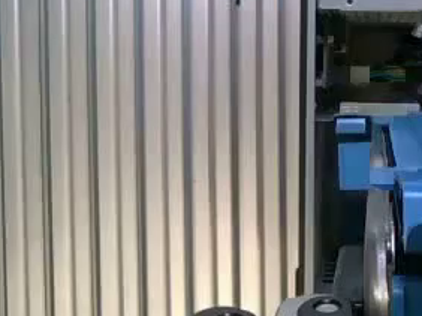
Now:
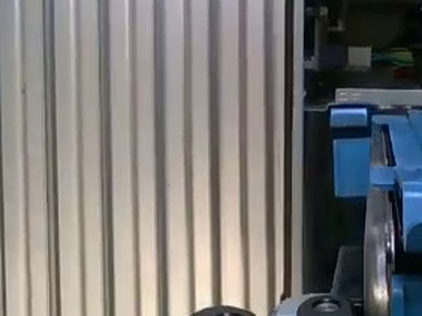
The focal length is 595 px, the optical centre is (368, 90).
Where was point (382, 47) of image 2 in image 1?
[379, 65]
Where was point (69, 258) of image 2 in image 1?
[108, 245]
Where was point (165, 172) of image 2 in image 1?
[191, 171]
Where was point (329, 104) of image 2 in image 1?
[335, 114]
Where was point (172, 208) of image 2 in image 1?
[198, 202]
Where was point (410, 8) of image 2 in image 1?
[402, 33]
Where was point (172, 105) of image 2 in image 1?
[198, 112]
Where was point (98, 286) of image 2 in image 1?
[133, 269]
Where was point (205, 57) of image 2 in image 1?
[227, 71]
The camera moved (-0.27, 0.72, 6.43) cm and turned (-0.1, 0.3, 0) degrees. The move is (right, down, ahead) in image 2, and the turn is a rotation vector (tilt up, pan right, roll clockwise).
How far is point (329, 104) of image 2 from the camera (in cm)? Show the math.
Match in image 1: (335, 114)
Lens distortion: small
Without the rotation = (335, 114) rotated by (0.1, -0.3, 0) degrees = (332, 113)
Disparity in y = 113 - 104 = 9 px, too small to triangulate
Depth ≈ 27.1 cm
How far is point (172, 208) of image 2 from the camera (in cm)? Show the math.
Match in image 1: (198, 202)
Lens distortion: small
Without the rotation = (198, 202) rotated by (0.1, -0.3, 0) degrees = (195, 201)
Disparity in x = 195 - 172 = 23 px
Pixels from centre = 195 - 368 = -173 px
Depth = (focal length * move right - pixels from centre * move ahead) / disparity = (595 * (-0.27) - (-173) * 6.43) / 23 = (-160.65 - (-1112.39)) / 23 = 951.74 / 23 = 41.4 cm
